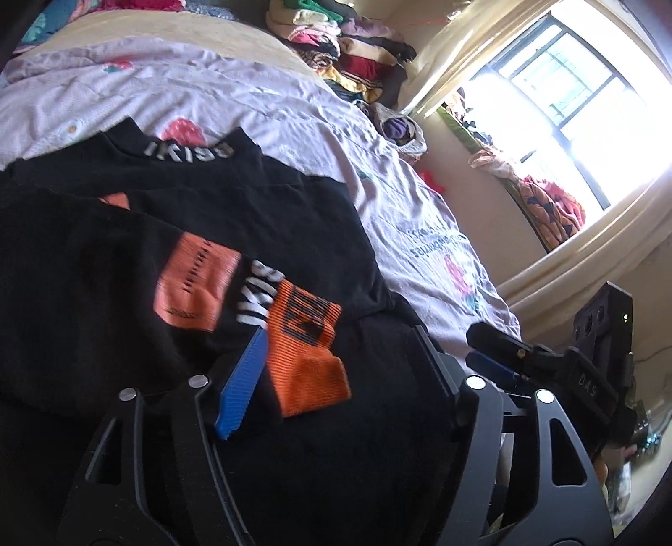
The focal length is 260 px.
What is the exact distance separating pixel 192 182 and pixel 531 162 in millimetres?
2468

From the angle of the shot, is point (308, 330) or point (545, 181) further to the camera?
point (545, 181)

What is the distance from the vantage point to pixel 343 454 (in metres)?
0.131

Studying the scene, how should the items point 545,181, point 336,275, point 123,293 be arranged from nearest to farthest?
point 123,293 → point 336,275 → point 545,181

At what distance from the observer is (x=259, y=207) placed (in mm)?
215

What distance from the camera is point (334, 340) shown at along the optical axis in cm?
19.0

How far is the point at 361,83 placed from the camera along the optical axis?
1.401 metres

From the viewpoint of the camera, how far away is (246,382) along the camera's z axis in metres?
0.086

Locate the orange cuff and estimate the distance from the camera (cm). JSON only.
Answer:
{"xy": [306, 357], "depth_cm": 15.4}

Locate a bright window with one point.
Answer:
[566, 97]

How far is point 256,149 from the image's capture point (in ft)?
0.811

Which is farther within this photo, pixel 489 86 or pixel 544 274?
pixel 489 86

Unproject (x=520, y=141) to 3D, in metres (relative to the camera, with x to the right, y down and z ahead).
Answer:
(1.630, -1.107, 1.647)

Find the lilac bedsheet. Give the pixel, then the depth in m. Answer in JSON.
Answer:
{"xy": [399, 189], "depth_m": 0.469}

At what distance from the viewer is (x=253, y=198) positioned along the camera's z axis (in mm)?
216

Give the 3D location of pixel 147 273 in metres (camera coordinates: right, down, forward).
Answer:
(-0.106, 0.004, 0.118)

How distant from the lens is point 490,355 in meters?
0.129

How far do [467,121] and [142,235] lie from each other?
211.7 cm

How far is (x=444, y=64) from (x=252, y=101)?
163.0 cm

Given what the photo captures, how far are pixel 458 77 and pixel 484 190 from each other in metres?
0.812
